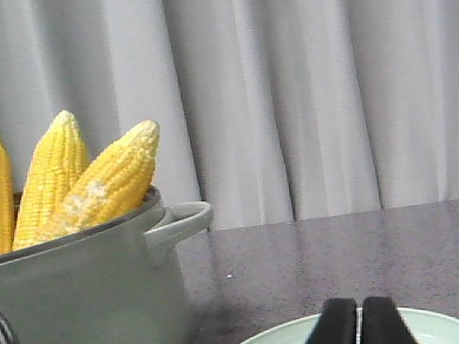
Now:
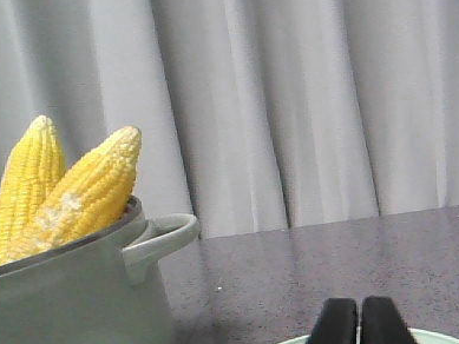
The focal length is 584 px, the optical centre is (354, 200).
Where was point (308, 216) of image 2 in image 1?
[313, 209]
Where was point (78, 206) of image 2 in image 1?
[103, 194]
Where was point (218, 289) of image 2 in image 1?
[228, 277]
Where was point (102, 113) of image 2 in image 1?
[115, 110]
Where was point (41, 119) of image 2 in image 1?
[64, 114]
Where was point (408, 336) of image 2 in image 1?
on the gripper
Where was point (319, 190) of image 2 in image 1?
[323, 184]
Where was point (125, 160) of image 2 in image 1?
[145, 152]
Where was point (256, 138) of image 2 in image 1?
[263, 134]
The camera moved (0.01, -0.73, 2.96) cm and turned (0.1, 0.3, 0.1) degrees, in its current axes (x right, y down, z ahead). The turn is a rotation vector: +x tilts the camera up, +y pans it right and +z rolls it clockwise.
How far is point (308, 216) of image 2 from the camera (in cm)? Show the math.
In image 1: (313, 209)
Lens distortion: small
Without the rotation = (313, 209) rotated by (-0.1, -0.3, -0.1) degrees = (310, 210)
Disparity in y = 210 - 216 = -6 px, too small to triangulate
Estimated depth ≈ 82.8 cm
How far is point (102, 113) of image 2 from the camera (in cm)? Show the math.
In image 1: (115, 110)
Lens distortion: small
Without the rotation = (115, 110) rotated by (-0.1, -0.3, -0.1) degrees = (111, 111)
Disparity in x = 111 - 102 = 9 px, too small to triangulate
Estimated depth ≈ 78.1 cm
